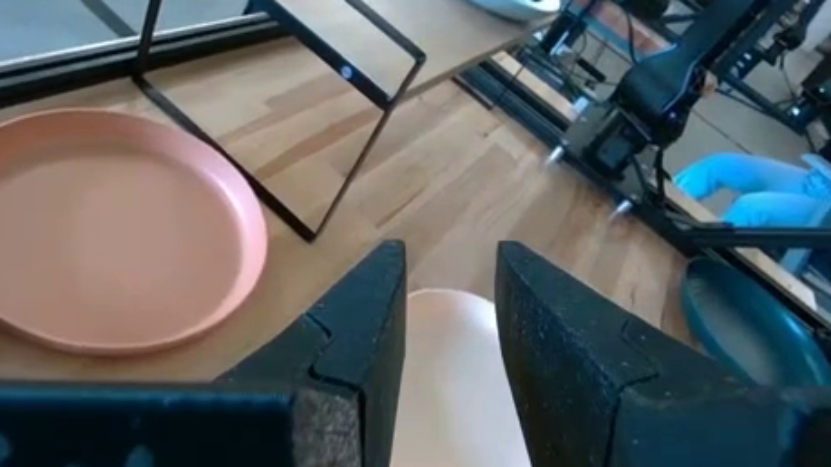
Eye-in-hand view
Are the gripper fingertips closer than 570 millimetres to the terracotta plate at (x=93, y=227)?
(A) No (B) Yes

(B) Yes

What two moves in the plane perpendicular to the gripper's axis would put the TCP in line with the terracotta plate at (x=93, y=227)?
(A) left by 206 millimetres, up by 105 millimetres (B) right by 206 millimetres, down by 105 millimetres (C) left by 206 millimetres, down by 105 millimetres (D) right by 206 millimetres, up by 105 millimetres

(C) left by 206 millimetres, down by 105 millimetres

